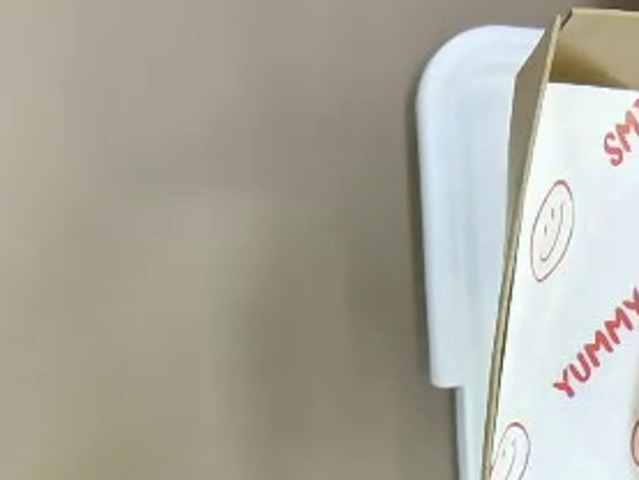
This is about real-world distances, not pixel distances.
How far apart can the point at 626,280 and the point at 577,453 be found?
0.037 metres

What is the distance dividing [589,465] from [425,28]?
31.4cm

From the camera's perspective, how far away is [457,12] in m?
0.435

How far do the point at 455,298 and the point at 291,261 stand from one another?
0.270ft

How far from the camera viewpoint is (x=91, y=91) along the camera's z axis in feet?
1.306

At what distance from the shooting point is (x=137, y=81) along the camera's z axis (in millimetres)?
402

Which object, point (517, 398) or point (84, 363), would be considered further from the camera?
point (84, 363)

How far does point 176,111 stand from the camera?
405mm

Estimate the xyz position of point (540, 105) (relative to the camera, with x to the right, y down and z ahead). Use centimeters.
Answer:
(3.8, -2.4, 14.1)

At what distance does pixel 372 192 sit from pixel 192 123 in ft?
0.316

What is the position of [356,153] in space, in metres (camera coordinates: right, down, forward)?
(0.018, -0.044, 0.421)

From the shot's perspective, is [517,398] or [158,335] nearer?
[517,398]

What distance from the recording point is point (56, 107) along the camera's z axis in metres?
0.395

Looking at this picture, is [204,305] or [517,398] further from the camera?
[204,305]

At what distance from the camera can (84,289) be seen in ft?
1.289

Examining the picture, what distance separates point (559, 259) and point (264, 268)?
26.3 cm

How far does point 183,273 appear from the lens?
402 mm

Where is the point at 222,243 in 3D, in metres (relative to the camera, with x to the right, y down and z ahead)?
(-0.047, 0.001, 0.406)

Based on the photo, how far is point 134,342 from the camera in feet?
1.299

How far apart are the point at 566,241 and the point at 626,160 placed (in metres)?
0.021

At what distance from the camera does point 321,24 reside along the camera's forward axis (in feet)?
1.381
